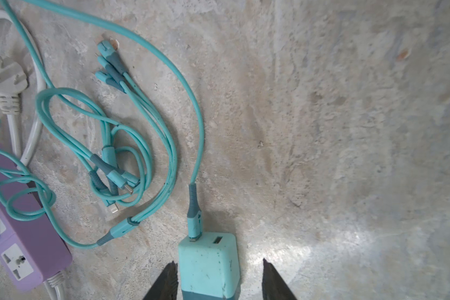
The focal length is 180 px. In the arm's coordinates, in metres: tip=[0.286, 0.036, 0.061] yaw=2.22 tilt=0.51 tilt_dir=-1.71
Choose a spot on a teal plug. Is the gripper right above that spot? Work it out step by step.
Teal plug: pixel (207, 250)
Spot straight below the gripper: (238, 235)
Error right in the image ≈ -0.016 m
Error up in the image ≈ -0.004 m
Image right, in the arm's axes = (cos(yaw), sin(yaw)) = (cos(2.22), sin(2.22)) = (-0.605, 0.797)
Image up, in the arm's axes = (-sin(yaw), cos(yaw)) = (-0.797, -0.605)
Move = error right × image right + error up × image up = -0.016 × (-0.605, 0.797) + (-0.004) × (-0.797, -0.605) = (0.013, -0.010) m
New position = tip + move = (0.286, 0.036) + (0.013, -0.010) = (0.299, 0.026) m
Length of the move = √(0.013² + (-0.010)²) = 0.016 m
Lined up (within 0.02 m)? 0.016 < 0.02, so yes
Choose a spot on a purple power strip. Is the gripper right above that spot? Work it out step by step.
Purple power strip: pixel (30, 249)
Spot straight below the gripper: (238, 235)
Error right in the image ≈ -0.218 m
Error up in the image ≈ -0.037 m
Image right, in the arm's axes = (cos(yaw), sin(yaw)) = (cos(2.22), sin(2.22)) = (-0.605, 0.797)
Image up, in the arm's axes = (-sin(yaw), cos(yaw)) = (-0.797, -0.605)
Move = error right × image right + error up × image up = -0.218 × (-0.605, 0.797) + (-0.037) × (-0.797, -0.605) = (0.161, -0.151) m
New position = tip + move = (0.286, 0.036) + (0.161, -0.151) = (0.447, -0.115) m
Length of the move = √(0.161² + (-0.151)²) = 0.221 m
Lined up (within 0.02 m)? 0.221 ≥ 0.02, so no
